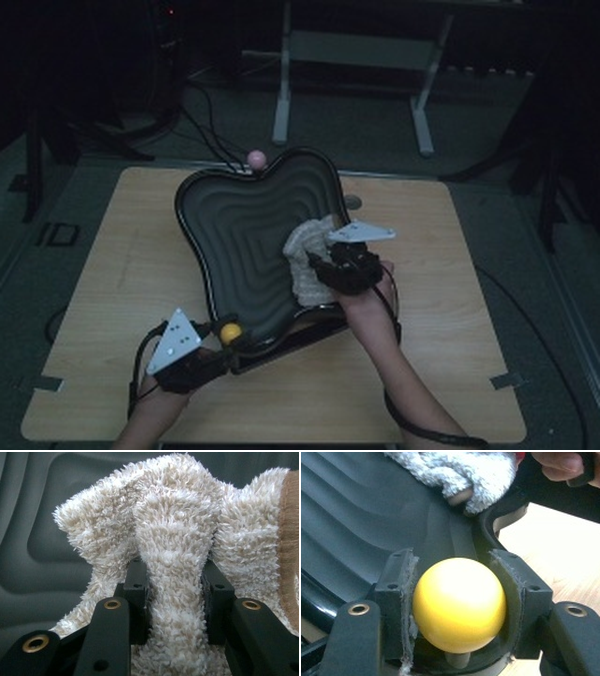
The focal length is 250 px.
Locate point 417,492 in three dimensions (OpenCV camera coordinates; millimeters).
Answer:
(-27, -58, 196)

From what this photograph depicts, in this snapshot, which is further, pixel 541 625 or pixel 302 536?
pixel 302 536

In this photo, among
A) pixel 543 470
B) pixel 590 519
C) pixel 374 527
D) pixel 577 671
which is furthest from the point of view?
pixel 590 519

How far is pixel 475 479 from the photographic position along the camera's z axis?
0.617 feet

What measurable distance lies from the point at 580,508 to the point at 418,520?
0.480 m

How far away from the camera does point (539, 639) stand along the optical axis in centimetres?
7.8

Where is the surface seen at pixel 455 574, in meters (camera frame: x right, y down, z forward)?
(0.001, 0.004, 0.086)

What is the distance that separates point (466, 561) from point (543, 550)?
0.331 metres

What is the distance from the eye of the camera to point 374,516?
0.158m

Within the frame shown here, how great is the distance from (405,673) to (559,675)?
48 mm

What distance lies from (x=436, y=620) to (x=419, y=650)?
0.021 metres

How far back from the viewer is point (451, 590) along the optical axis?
81mm

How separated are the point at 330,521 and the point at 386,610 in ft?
0.291

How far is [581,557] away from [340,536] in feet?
1.185

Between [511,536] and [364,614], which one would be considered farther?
[511,536]

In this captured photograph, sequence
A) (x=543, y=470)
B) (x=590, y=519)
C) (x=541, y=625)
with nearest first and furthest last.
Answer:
(x=541, y=625) → (x=543, y=470) → (x=590, y=519)

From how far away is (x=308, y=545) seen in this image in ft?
0.387

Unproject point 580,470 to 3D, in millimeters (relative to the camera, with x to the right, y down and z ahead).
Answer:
(104, -75, 207)

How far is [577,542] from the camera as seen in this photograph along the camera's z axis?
42.5 cm

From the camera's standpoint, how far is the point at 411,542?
159 millimetres

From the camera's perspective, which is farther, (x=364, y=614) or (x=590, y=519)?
(x=590, y=519)

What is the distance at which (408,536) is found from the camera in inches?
6.33

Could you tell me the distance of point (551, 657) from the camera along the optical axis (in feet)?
0.232
